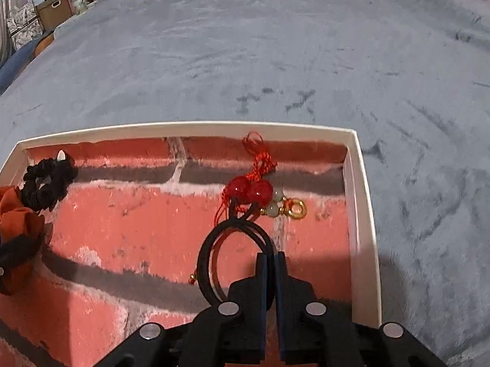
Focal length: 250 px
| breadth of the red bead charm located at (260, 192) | 1.4 centimetres |
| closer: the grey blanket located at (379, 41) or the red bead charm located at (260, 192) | the red bead charm |
